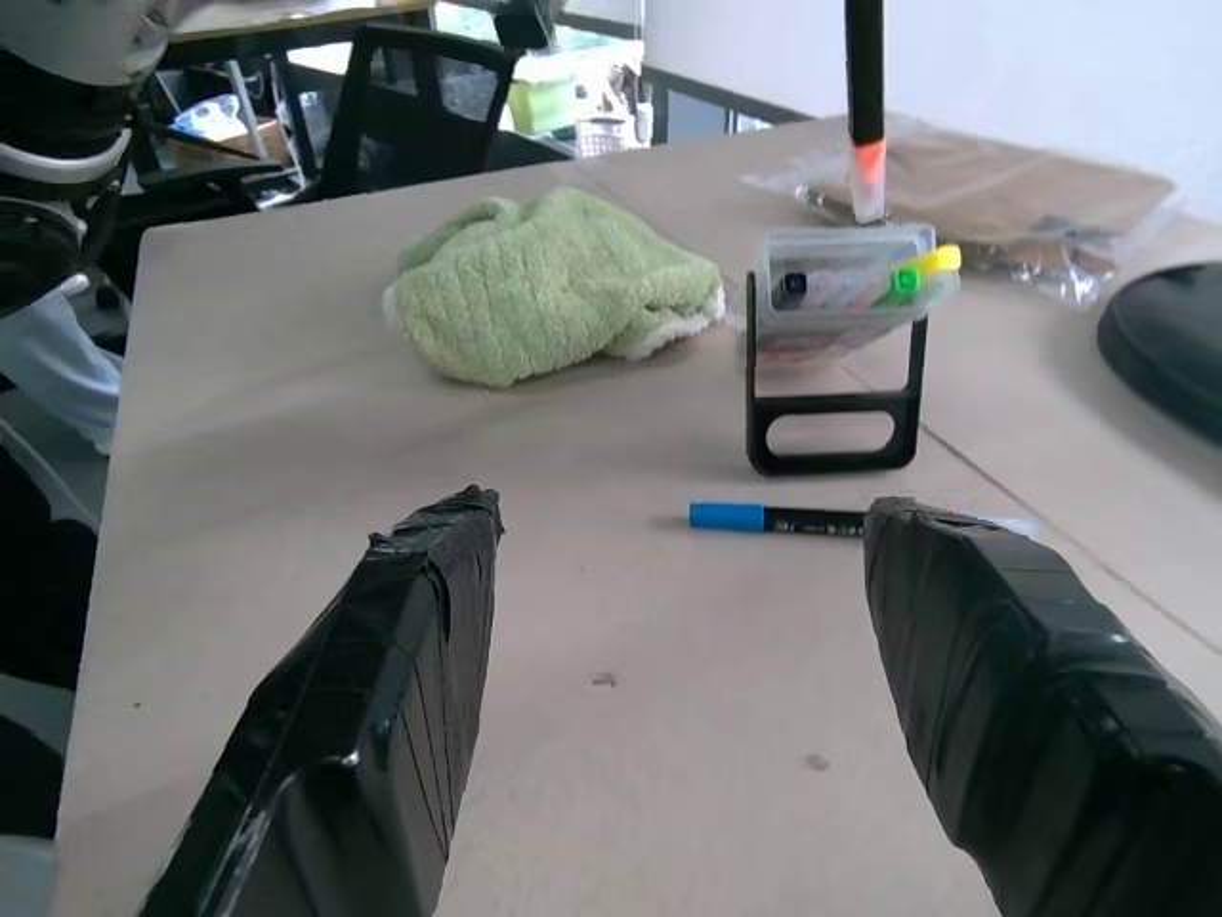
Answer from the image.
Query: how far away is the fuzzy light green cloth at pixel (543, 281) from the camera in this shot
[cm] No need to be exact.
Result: 40 centimetres.
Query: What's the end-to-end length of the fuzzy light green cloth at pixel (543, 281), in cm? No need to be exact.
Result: 18 centimetres.
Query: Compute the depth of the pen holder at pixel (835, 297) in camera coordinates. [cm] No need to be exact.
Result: 29 centimetres.
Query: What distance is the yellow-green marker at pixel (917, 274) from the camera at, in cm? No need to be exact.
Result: 27 centimetres.
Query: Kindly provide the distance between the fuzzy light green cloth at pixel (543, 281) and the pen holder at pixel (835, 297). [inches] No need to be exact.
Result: 7 inches.
